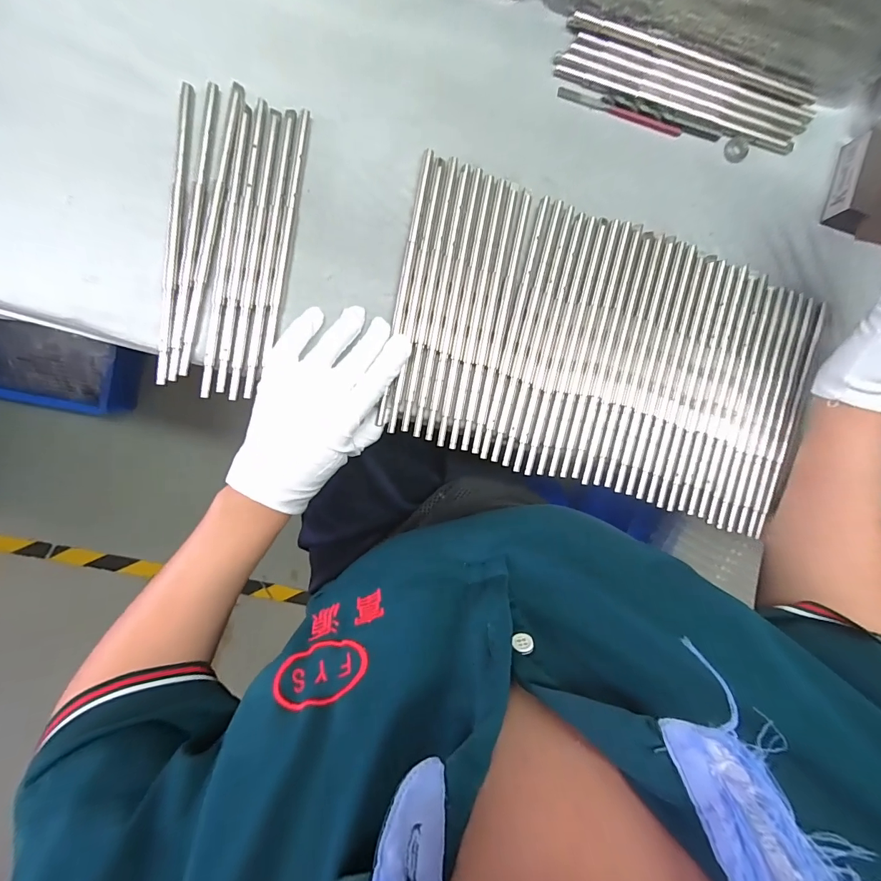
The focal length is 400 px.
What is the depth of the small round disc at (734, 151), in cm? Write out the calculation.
Edge pixels: (735, 136), (735, 163)
Real span: about 2.3 cm
Span in the image = 163 - 136 = 27 px
Distance from the camera = focal length * real span / span in the image = 400 * 2.3 / 27 = 34.1 cm
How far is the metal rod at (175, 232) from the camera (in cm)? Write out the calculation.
Edge pixels: (188, 84), (162, 385)
Real span: about 21.6 cm
Span in the image = sqrt((188 - 162)^2 + (385 - 84)^2) = 302 px
Distance from the camera = focal length * real span / span in the image = 400 * 21.6 / 302 = 28.6 cm
